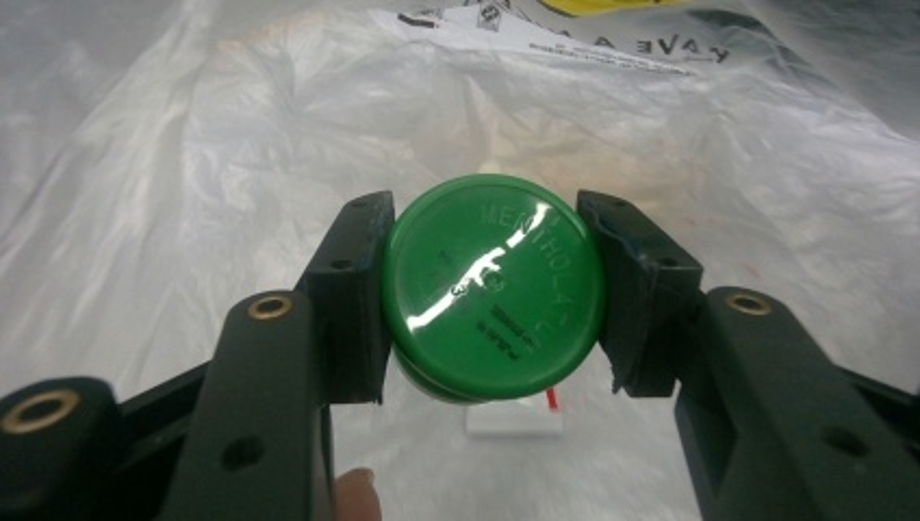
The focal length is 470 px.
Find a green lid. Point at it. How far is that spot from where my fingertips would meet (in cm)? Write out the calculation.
Where the fingertips would meet: pixel (481, 240), depth ~ 10.8 cm
Green lid: pixel (493, 274), depth ~ 7.7 cm
Forward = object depth - fingertip depth = 7.7 - 10.8 = -3.1 cm
Right of the fingertips ~ 0.1 cm
Down from the fingertips ~ 0.7 cm
Straight-line distance = sqrt(forward**2 + right**2 + down**2) = sqrt((-3.1)**2 + 0.1**2 + 0.7**2) = 3.2 cm
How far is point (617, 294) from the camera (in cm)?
7.5
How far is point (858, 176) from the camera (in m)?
0.247
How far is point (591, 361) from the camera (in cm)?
18.7
